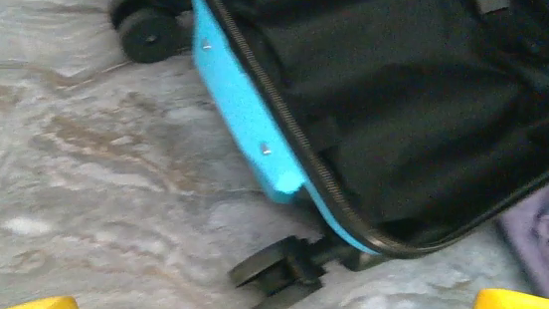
### To swap the luggage @ x=389, y=71 and the black wheel @ x=148, y=32, which way should someone at the camera slide the black wheel @ x=148, y=32, left or right?
Right

### If someone who confuses left with right were asked to point at the object on the left here, which would they point at, the black wheel @ x=148, y=32 or the luggage @ x=389, y=71?
The luggage

